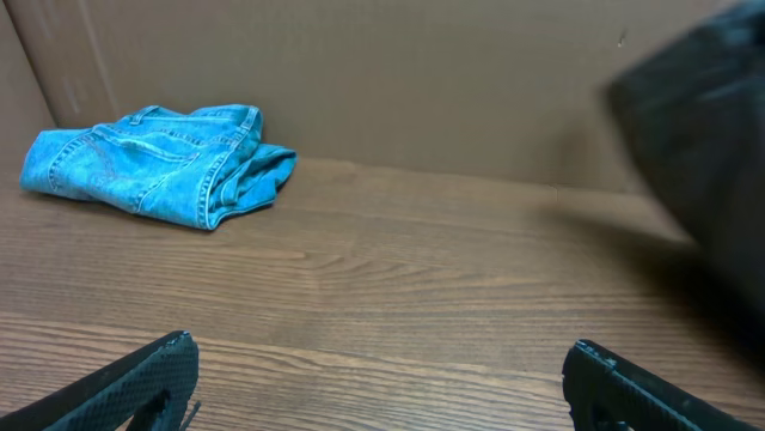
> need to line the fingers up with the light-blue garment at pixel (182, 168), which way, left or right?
Hmm, left.
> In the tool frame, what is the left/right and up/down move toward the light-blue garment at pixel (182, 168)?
Move 9.1 inches left and 2.9 inches down.
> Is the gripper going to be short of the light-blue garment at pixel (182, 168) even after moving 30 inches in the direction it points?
No.
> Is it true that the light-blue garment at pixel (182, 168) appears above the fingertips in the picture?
Yes.
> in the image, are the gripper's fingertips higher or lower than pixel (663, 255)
The gripper's fingertips are lower in the image.
